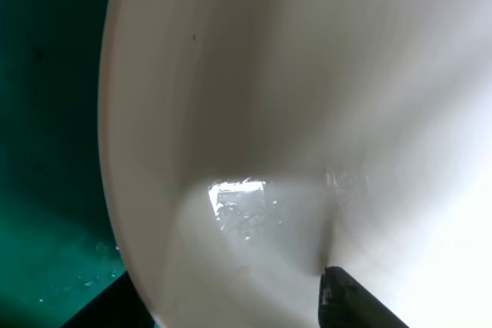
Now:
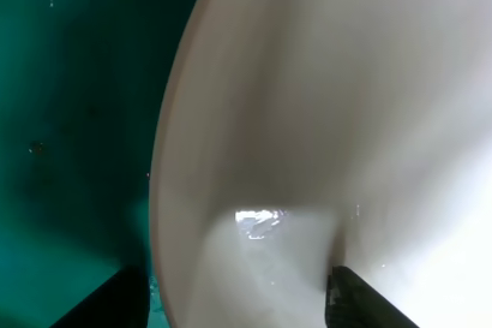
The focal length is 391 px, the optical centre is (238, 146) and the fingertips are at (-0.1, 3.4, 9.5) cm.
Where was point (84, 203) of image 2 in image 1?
[44, 162]
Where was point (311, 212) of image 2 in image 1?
[291, 177]
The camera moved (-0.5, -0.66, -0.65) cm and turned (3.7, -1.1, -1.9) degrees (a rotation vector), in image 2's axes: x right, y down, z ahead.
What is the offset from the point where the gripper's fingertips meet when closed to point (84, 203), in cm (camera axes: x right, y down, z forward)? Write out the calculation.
Same point in image 1: (44, 162)
Lens distortion: small
With the camera's turn undone = (44, 162) rotated by (-3.7, 1.1, 1.9) degrees = (52, 181)
Parallax in x = 52 - 84 = -32 px
Pixels from centre = 52 - 238 = -186 px
Depth = (focal length * move right - pixels from centre * move ahead) / parallax = (391 * (-0.5) - (-186) * (-0.65)) / (-32) = (-195.5 - 120.9) / (-32) = -316.4 / (-32) = 9.9 cm
Right of the camera = (x - centre x) * depth / focal length = (84 - 238) * 9.9 / 391 = -3.9 cm
Down from the camera = (y - centre y) * depth / focal length = (203 - 146) * 9.9 / 391 = 1.4 cm
Offset = (right, down, depth) - fingertips = (-3.9, 1.4, 9.9) - (-0.1, 3.4, 9.5) = (-3.8, -2.0, 0.4) cm
Between the fingers? maybe
